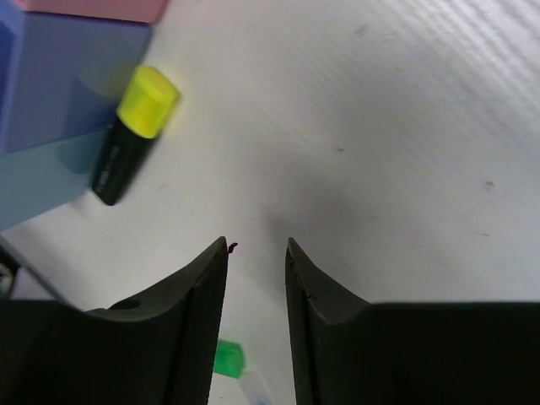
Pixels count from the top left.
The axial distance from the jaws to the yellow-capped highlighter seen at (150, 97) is 79 millimetres.
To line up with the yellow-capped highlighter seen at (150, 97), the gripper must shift left.
